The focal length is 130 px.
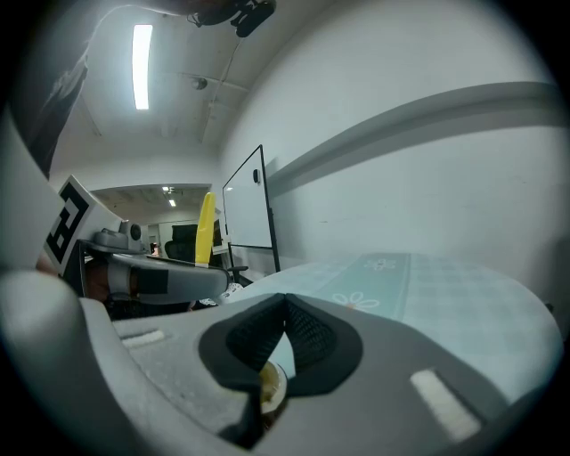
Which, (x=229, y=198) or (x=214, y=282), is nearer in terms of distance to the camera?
(x=214, y=282)

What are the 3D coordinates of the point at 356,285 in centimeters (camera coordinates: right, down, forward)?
(26.7, 22.1, 44.3)

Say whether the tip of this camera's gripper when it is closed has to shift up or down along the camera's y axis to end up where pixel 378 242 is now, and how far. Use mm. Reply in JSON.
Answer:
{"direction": "down", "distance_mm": 54}

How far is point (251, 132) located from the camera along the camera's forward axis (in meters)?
1.579

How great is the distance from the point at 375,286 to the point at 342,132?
0.864 meters

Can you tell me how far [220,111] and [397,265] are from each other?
3322 millimetres

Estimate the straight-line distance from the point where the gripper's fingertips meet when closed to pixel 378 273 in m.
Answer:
0.577

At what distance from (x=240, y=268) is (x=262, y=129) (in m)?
1.623

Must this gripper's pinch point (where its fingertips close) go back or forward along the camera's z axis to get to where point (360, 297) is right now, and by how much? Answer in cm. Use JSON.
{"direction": "forward", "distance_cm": 25.5}

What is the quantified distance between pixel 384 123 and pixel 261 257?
207.0cm

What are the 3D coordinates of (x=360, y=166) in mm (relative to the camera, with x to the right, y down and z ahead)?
(517, -415, 809)

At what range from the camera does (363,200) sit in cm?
82.4

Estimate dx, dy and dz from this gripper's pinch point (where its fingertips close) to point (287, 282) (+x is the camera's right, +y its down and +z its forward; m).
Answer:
(0.017, 0.206, 0.481)

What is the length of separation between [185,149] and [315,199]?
3291 millimetres

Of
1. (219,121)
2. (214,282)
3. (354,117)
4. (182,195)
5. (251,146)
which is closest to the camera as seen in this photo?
(214,282)

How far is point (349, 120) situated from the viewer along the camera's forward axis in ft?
2.150

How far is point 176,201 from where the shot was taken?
510.9cm

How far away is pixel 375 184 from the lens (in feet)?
2.462

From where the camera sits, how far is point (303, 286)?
52.4 centimetres

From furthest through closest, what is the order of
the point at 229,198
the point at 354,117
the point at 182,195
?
the point at 182,195 > the point at 229,198 > the point at 354,117

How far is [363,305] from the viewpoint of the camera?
12.70 inches

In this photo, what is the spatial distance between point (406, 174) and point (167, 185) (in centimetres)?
371.7

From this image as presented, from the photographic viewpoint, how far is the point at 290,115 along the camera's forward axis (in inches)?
40.17

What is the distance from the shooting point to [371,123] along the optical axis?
60.1 centimetres

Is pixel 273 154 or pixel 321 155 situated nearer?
pixel 321 155

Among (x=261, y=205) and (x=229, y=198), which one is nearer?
(x=261, y=205)

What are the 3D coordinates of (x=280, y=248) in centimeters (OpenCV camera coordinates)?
(-4.9, 27.0, 158.0)
